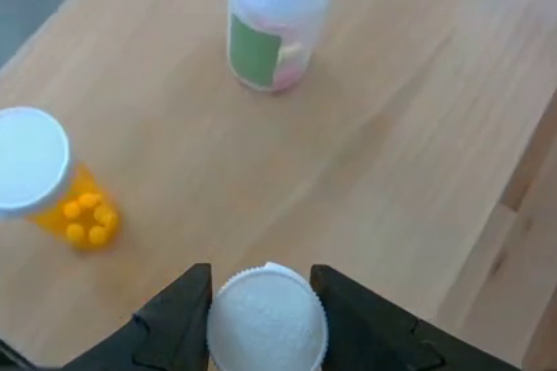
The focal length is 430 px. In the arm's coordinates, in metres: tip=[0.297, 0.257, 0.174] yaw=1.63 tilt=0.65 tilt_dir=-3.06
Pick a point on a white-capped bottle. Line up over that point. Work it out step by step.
White-capped bottle: at (266, 329)
Spot straight below the gripper: (268, 285)
Offset right in the image ≈ -0.002 m
Offset up in the image ≈ -0.012 m
Image right, in the arm's axes = (cos(yaw), sin(yaw)) = (cos(1.63), sin(1.63)) = (-0.059, 0.998)
Image up, in the arm's axes = (-sin(yaw), cos(yaw)) = (-0.998, -0.059)
Move = offset right × image right + offset up × image up = -0.002 × (-0.059, 0.998) + (-0.012) × (-0.998, -0.059) = (0.012, -0.001) m
Target = tip + move = (0.297, 0.257) + (0.012, -0.001) = (0.309, 0.256) m
Distance to move = √(0.012² + (-0.001)²) = 0.012 m
Lined up already (within 0.02 m)? 0.012 < 0.02, so yes
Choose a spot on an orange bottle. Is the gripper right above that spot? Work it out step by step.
Orange bottle: at (23, 174)
Spot straight below the gripper: (268, 285)
Offset right in the image ≈ -0.056 m
Offset up in the image ≈ 0.022 m
Image right, in the arm's axes = (cos(yaw), sin(yaw)) = (cos(1.63), sin(1.63)) = (-0.059, 0.998)
Image up, in the arm's axes = (-sin(yaw), cos(yaw)) = (-0.998, -0.059)
Move = offset right × image right + offset up × image up = -0.056 × (-0.059, 0.998) + 0.022 × (-0.998, -0.059) = (-0.019, -0.057) m
Target = tip + move = (0.297, 0.257) + (-0.019, -0.057) = (0.278, 0.200) m
Distance to move = √((-0.019)² + (-0.057)²) = 0.060 m
Lined up (within 0.02 m)? 0.060 ≥ 0.02, so no
